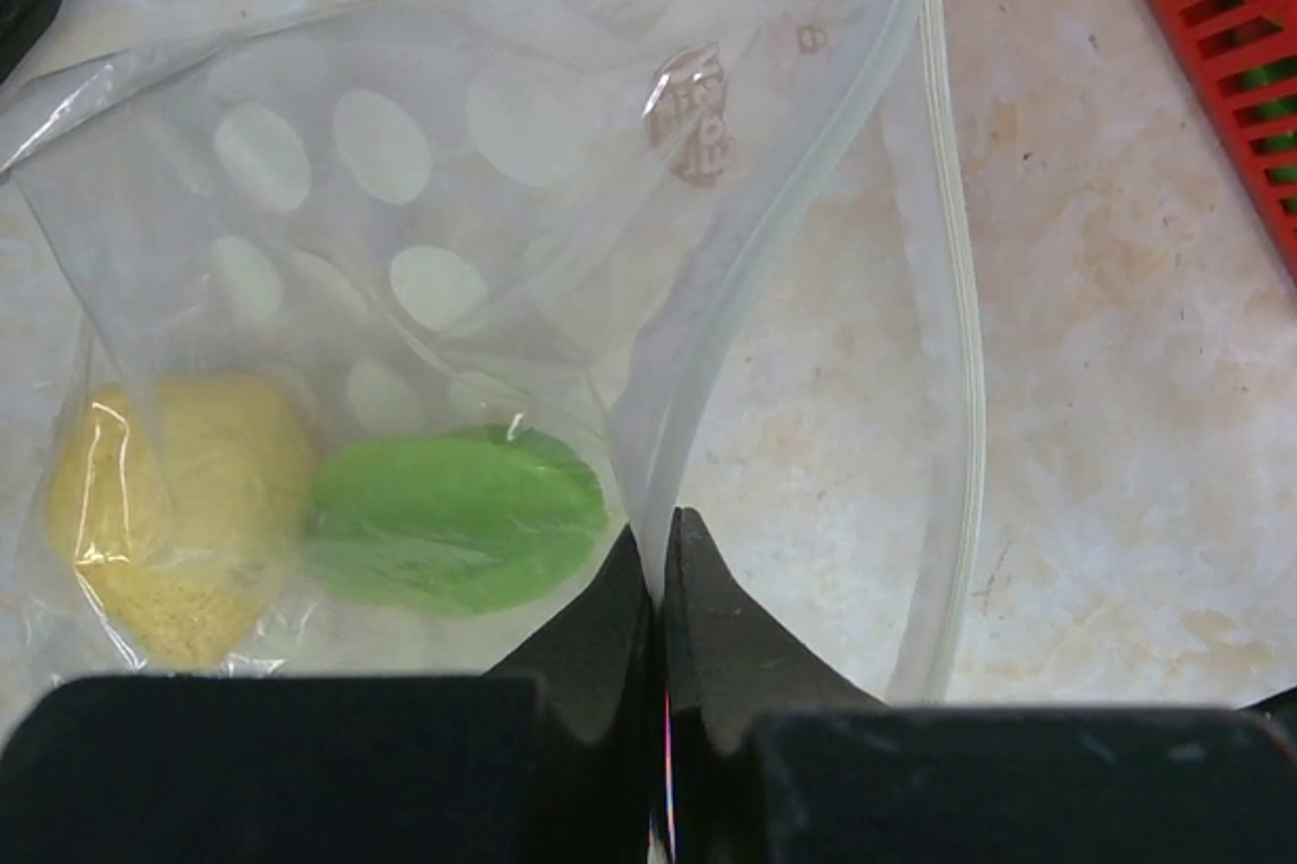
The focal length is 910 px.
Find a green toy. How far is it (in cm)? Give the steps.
Location: (455, 518)
Edges: (303, 540), (604, 508)
Size in the image = √((604 - 303)² + (540 - 508)²) = 303 px
Actual size ≈ 9.6 cm
Distance from the camera = focal length · actual size / size in the image = 910 · 9.6 / 303 = 28.8 cm
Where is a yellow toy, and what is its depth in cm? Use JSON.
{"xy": [181, 507], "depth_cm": 27.3}
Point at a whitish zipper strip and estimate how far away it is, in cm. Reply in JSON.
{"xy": [963, 328], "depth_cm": 36.7}
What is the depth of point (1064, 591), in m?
0.38
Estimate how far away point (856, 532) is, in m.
0.36
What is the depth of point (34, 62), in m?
0.29
